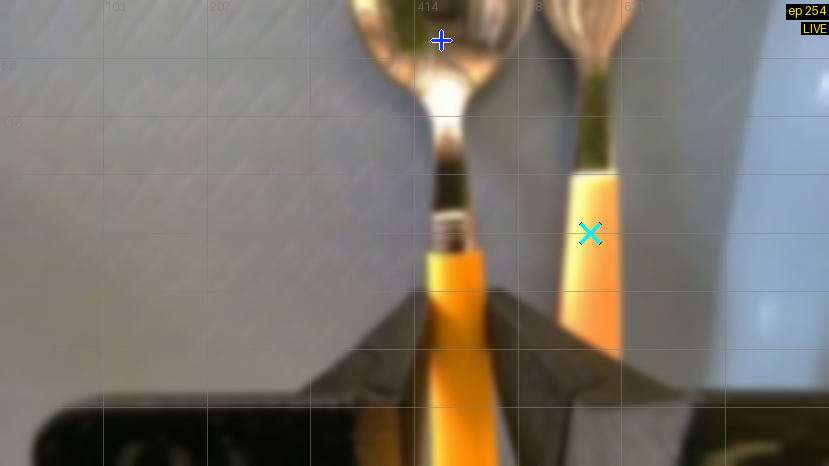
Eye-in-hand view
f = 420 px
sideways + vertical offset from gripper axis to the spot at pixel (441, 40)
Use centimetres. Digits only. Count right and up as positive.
-0.7, 6.3
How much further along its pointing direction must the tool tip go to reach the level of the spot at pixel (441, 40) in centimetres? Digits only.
0.6
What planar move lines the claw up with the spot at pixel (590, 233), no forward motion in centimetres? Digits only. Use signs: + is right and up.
3.1, 1.9
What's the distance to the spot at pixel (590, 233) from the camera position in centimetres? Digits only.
10.5
